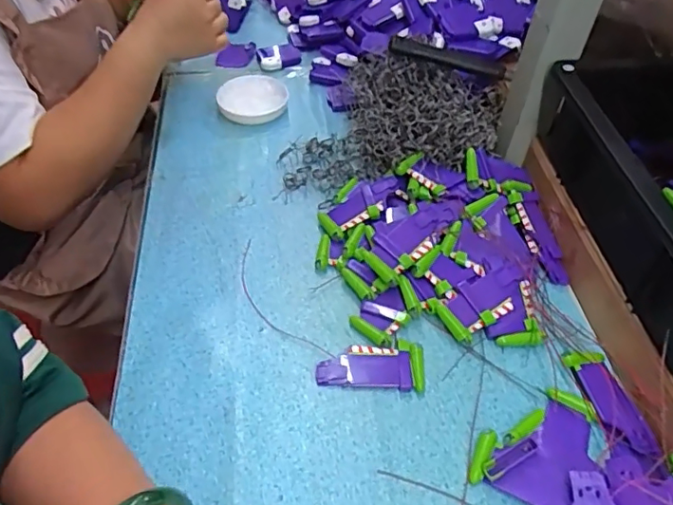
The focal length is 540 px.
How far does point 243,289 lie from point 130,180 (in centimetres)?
36.7

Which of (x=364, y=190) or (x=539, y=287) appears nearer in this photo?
(x=539, y=287)

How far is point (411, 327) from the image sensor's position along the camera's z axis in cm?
49.5

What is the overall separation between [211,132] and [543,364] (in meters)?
0.466

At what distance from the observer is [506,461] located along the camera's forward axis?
0.410 meters

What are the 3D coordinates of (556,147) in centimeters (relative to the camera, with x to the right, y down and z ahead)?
(23.5, -11.2, 58.5)

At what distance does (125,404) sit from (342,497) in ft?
0.620

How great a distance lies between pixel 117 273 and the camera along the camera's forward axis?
0.736 metres

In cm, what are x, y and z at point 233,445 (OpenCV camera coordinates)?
(-8.1, 15.0, 42.6)

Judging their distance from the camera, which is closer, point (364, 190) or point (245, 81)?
point (364, 190)

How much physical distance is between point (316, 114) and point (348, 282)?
27.6cm

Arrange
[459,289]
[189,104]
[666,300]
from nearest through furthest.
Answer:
[666,300] → [459,289] → [189,104]

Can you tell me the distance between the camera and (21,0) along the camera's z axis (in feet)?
1.938

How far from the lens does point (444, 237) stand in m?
0.535

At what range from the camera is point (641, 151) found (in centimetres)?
57.5

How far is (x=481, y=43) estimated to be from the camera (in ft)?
2.213

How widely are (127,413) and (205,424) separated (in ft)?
0.212

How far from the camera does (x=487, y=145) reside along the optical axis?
587mm

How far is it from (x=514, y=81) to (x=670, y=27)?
0.188m

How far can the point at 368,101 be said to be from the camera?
63.1 cm

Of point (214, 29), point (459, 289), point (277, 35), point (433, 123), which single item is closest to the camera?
point (459, 289)

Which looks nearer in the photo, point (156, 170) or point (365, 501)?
point (365, 501)

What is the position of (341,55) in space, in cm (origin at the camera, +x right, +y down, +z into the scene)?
(0.7, -27.7, 75.8)
